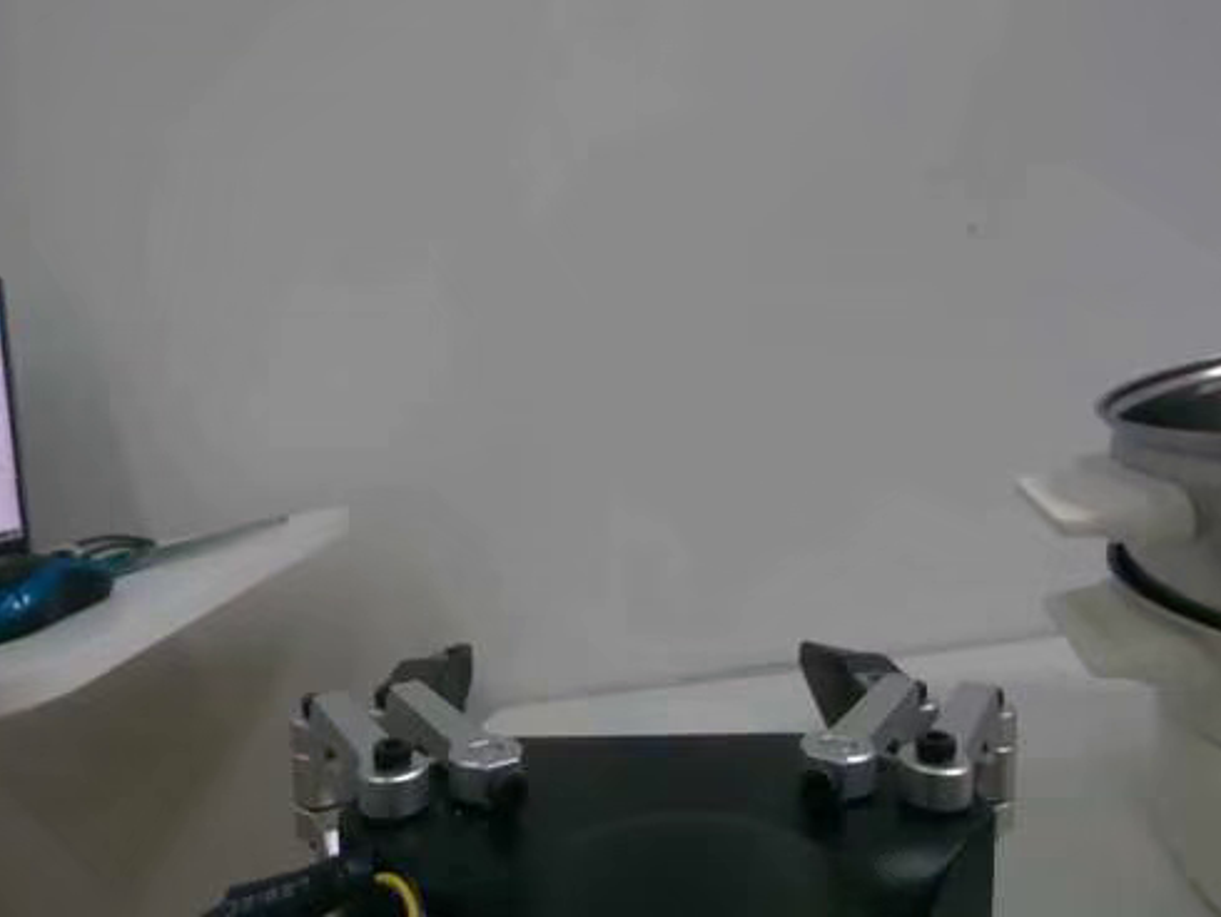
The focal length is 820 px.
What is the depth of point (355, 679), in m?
0.757
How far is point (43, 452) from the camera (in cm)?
77.4
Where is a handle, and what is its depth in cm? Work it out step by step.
Pixel: (1100, 502)
Edges: (1017, 487), (1195, 509)
Apparent span = √((1195 − 1017)² + (509 − 487)²) = 179 px
Physical span ≈ 7.3 cm
Distance = focal length × physical span / apparent span = 820 × 7.3 / 179 = 33.4 cm
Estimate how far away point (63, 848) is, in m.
0.846
